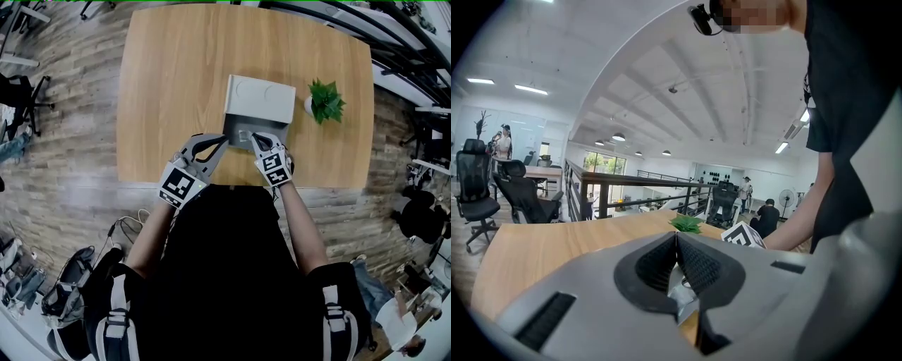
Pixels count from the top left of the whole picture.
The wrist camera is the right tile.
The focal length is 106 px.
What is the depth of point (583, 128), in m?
5.113
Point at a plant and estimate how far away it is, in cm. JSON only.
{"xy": [685, 223], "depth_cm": 49.9}
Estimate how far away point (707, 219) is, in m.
2.626
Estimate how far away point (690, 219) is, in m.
0.529
